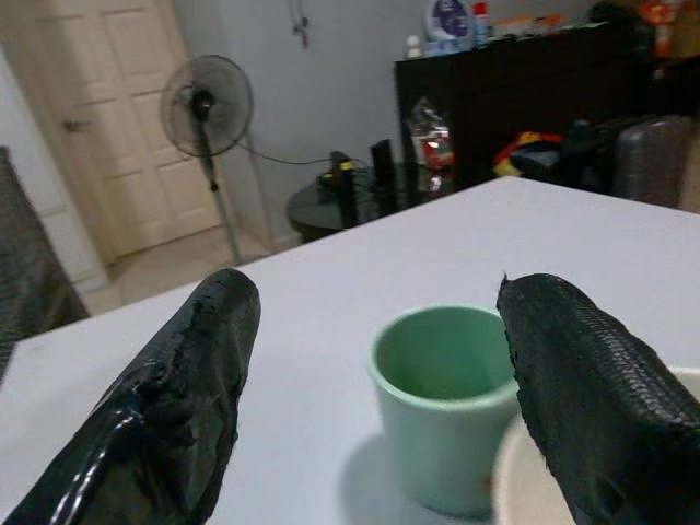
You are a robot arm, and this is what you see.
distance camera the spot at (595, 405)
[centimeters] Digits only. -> 6
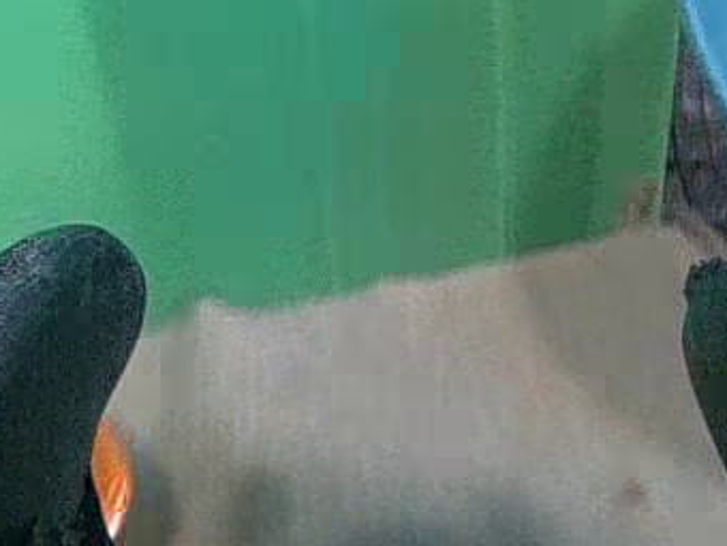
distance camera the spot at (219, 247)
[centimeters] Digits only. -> 39
